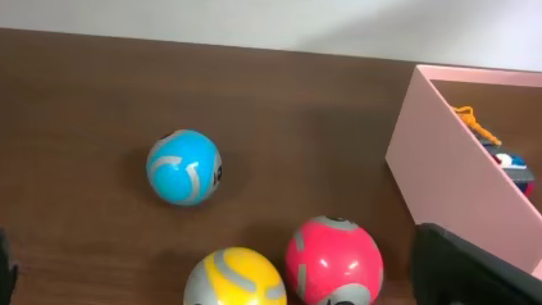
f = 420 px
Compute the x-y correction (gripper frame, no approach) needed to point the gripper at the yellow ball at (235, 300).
right 1.1 centimeters, then down 11.8 centimeters
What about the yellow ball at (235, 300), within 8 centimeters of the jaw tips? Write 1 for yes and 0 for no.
0
